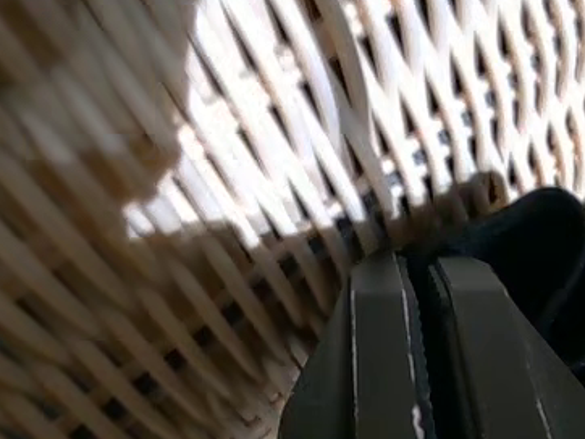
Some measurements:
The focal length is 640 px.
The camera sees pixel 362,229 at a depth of 11.9cm.
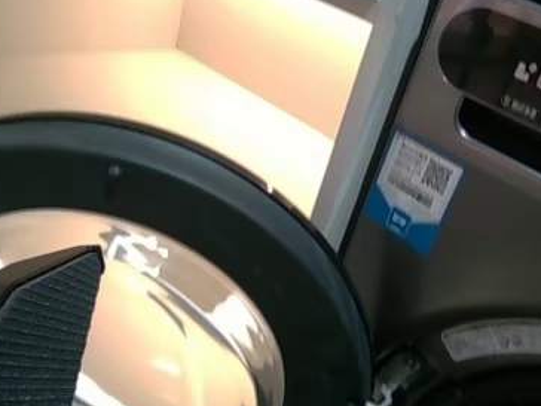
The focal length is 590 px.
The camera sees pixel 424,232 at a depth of 42.3cm.
